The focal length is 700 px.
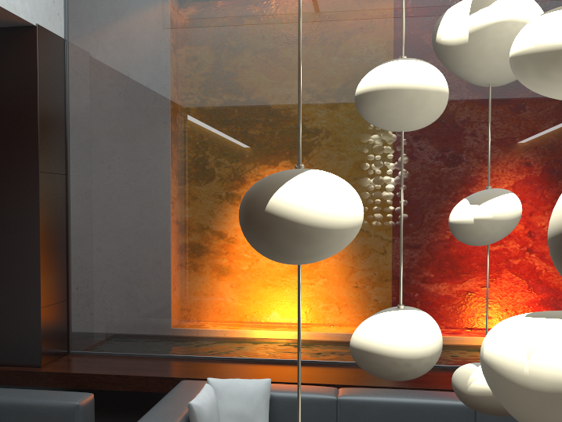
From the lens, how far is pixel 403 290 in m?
4.96

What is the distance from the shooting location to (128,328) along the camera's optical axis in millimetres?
5219

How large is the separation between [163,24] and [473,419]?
3.44 m

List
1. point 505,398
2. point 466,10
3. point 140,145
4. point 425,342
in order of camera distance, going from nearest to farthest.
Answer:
point 505,398 → point 425,342 → point 466,10 → point 140,145

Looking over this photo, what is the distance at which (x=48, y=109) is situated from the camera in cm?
497

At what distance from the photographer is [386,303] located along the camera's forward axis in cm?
498

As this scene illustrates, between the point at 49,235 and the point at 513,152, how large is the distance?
3.32m

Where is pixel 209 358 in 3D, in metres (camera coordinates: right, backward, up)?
(-0.53, -5.13, -1.10)

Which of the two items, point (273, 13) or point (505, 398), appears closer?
point (505, 398)

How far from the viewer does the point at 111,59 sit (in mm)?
5226

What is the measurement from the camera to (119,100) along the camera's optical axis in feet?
17.1

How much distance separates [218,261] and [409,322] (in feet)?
15.1

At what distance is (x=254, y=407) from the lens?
3870 millimetres

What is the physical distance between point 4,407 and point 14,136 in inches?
76.8

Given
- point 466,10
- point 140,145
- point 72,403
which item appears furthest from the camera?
point 140,145

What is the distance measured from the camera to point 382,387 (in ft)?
14.5

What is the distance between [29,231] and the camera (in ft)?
15.8

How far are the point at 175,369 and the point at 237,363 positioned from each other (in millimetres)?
462

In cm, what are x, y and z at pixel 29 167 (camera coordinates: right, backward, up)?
(-177, -481, 31)

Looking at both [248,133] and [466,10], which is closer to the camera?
[466,10]

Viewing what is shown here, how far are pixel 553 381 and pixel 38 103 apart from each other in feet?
15.9

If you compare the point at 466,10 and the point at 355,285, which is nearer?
the point at 466,10

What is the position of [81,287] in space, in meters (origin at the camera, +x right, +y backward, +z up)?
(-1.53, -5.26, -0.59)
